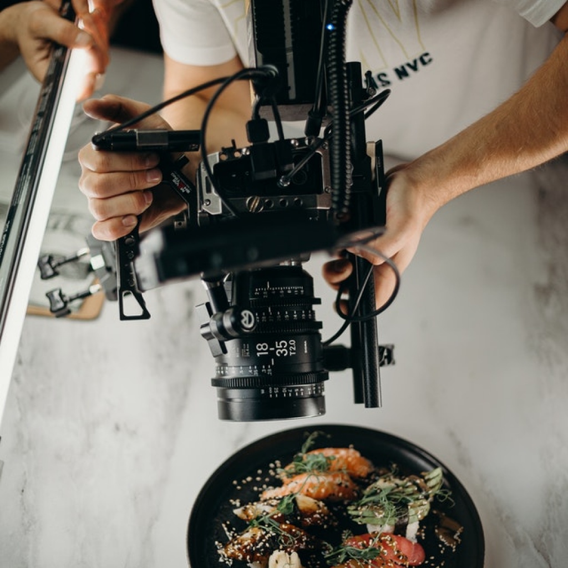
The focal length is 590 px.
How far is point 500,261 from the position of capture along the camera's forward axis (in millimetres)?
1087

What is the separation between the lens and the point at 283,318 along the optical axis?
0.58 m

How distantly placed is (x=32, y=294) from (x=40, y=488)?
13.8 inches

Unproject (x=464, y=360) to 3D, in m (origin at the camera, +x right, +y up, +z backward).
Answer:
(0.31, -0.13, -1.03)

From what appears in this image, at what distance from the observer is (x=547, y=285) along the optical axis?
1.07 m

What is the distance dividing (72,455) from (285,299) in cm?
58

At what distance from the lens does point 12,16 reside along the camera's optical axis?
98 cm

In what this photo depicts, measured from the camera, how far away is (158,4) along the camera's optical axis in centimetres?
101

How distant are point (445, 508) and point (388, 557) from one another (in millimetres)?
120

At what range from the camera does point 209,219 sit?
0.56 metres

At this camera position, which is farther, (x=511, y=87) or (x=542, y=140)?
(x=511, y=87)

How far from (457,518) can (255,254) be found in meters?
0.64

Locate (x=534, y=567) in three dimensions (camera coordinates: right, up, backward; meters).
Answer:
(0.37, -0.42, -0.87)

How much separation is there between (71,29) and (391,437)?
75 cm

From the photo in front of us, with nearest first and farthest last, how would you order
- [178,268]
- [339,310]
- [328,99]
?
[178,268]
[328,99]
[339,310]

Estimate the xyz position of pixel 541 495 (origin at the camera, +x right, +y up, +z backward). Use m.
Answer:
(0.40, -0.33, -0.92)

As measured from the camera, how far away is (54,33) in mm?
833

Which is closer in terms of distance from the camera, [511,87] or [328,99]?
[328,99]

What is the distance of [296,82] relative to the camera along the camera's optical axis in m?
0.55

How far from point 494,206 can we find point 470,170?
1.44 ft

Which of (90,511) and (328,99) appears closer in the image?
(328,99)

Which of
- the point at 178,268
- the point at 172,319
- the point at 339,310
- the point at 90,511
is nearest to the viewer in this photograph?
the point at 178,268

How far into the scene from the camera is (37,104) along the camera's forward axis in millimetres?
735
